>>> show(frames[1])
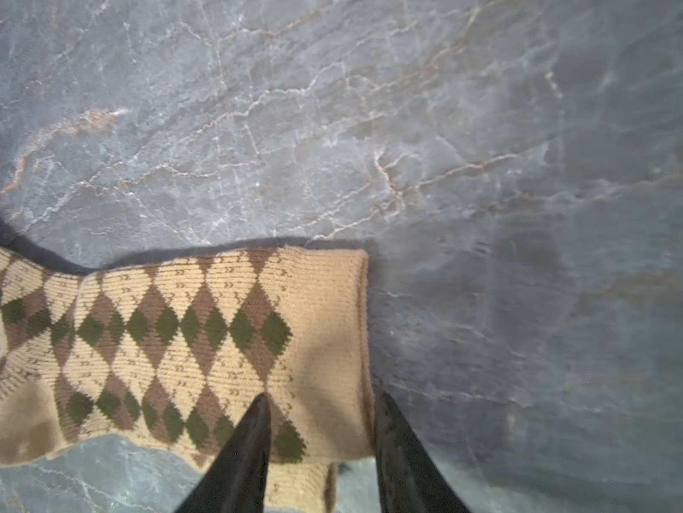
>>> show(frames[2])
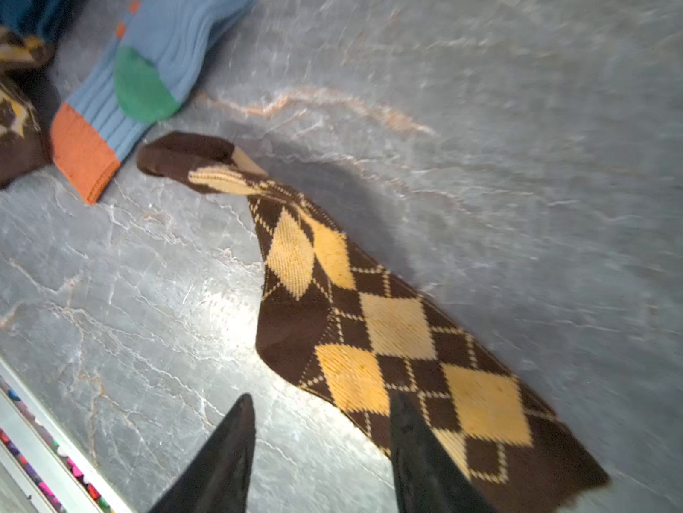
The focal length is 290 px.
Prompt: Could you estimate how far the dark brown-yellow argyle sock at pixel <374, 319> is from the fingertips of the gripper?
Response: about 7.4cm

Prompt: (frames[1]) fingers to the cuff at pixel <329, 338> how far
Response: about 2.2cm

